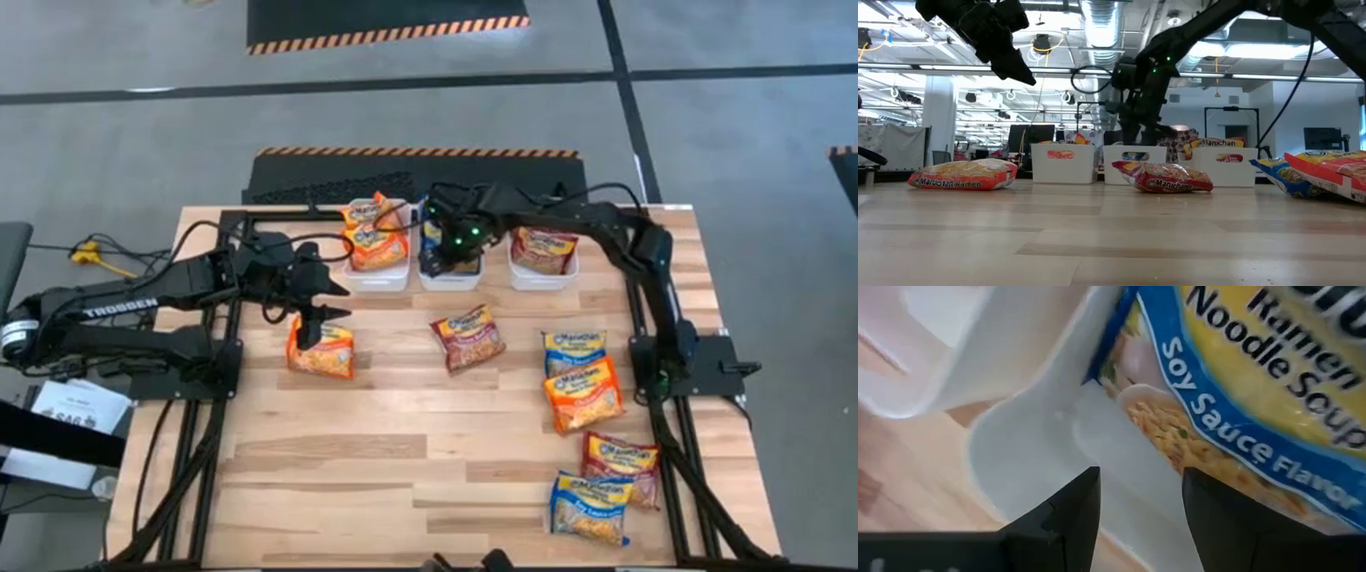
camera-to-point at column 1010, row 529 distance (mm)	60
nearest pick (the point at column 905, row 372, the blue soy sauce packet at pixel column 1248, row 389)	blue soy sauce packet at pixel column 1248, row 389
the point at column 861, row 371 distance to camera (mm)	226
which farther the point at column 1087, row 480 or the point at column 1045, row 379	point at column 1045, row 379
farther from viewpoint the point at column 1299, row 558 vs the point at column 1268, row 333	point at column 1268, row 333
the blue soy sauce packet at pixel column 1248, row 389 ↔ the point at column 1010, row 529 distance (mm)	80
